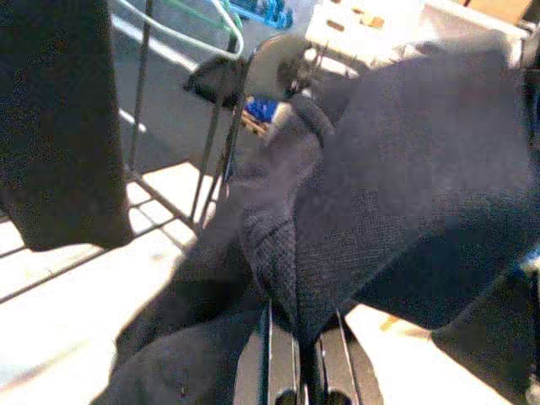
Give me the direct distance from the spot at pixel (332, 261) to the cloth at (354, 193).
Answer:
roughly 0.021 m
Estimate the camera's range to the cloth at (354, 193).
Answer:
It's 0.090 m away.
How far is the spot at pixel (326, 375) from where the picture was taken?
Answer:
I'd say 0.070 m.
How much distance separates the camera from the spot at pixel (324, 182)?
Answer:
It's about 0.095 m away.
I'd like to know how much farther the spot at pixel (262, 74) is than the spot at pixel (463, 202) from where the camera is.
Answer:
The spot at pixel (262, 74) is 0.720 m farther back.
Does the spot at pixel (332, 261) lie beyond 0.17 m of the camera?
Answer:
No
